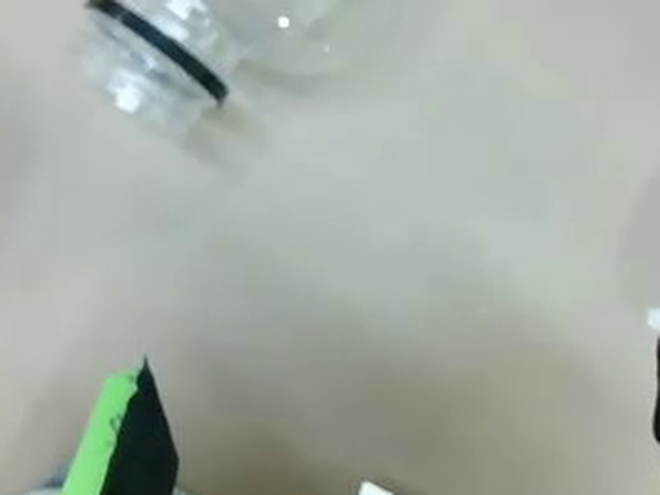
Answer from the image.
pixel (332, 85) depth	0.251 meters.
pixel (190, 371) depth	0.249 meters.
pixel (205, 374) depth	0.249 meters.
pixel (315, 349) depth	0.251 meters.
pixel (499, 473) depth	0.255 meters.
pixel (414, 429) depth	0.253 meters.
